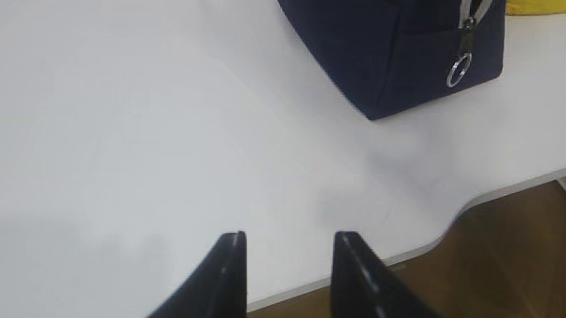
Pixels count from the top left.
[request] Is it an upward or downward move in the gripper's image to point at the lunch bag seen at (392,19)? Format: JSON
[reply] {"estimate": "up"}
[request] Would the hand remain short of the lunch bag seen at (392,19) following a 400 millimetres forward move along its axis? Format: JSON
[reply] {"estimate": false}
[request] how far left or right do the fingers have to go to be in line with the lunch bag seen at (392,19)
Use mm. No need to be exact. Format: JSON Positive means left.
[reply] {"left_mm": -78}
